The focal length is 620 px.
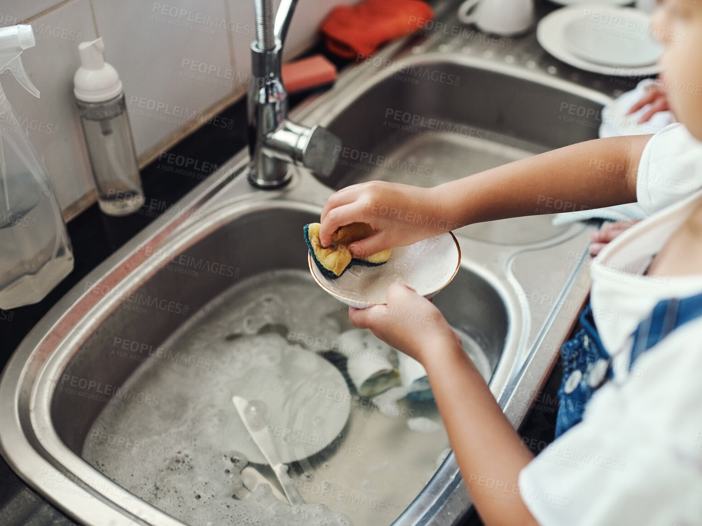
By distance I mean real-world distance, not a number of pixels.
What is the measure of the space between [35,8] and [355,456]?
0.67m

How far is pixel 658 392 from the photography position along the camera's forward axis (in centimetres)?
41

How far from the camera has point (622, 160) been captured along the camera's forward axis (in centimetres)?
70

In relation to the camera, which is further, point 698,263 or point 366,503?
point 366,503

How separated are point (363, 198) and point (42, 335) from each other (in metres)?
0.41

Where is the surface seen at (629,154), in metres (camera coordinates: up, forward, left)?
(0.12, 0.69, -0.31)

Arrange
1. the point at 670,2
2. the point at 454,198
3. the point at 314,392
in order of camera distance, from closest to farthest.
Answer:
the point at 670,2
the point at 454,198
the point at 314,392

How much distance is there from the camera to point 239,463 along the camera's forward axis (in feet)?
2.54

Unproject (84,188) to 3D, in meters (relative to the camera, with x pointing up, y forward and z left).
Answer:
(0.11, 0.90, 0.38)

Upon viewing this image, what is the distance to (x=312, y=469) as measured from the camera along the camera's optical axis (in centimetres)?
78

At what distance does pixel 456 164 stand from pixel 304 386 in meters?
0.60

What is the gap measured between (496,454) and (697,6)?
0.36m

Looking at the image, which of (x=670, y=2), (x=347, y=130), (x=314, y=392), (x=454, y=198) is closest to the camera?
(x=670, y=2)

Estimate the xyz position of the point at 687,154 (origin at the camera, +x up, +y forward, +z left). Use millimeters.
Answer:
(108, 613, -336)

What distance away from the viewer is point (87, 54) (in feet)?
2.48

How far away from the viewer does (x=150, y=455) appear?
2.53 feet

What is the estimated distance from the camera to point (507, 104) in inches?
49.2

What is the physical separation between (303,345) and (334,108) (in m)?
0.43

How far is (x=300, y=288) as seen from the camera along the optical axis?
102 centimetres

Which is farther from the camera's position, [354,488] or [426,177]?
[426,177]

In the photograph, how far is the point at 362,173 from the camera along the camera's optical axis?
1.19 metres

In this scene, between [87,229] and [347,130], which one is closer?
[87,229]

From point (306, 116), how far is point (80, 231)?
42 centimetres
